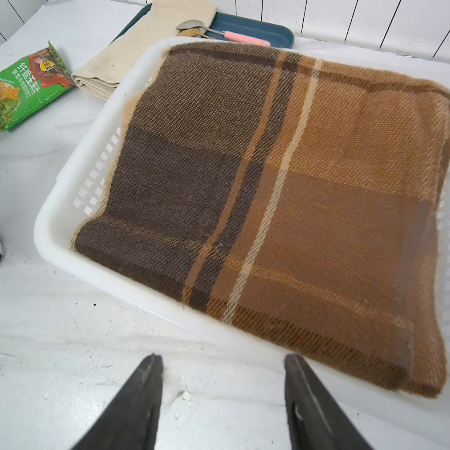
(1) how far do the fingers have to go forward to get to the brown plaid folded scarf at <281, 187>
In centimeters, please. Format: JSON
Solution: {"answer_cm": 13.5}
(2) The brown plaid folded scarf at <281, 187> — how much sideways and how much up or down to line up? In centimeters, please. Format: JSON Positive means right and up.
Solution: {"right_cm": 4.4, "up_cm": 2.1}
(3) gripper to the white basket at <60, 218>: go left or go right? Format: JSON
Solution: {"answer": "left"}
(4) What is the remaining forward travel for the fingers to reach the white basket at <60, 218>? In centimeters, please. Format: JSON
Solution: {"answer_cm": 14.8}
